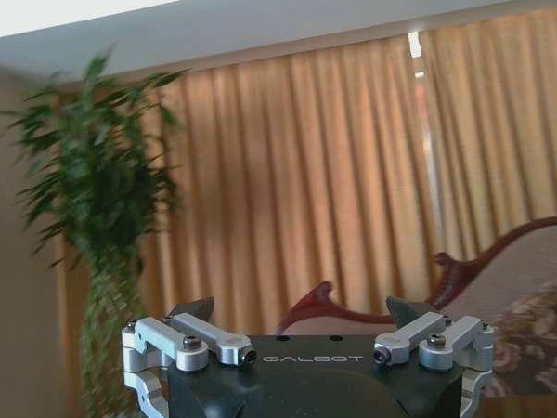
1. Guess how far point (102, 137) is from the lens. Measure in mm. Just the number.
1671
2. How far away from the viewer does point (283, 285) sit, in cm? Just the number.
232.8
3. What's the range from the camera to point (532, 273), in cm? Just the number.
154.1
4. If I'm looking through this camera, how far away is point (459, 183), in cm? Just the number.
221.9
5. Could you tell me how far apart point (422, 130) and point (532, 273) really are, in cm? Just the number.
107.3
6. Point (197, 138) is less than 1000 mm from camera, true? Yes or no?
No
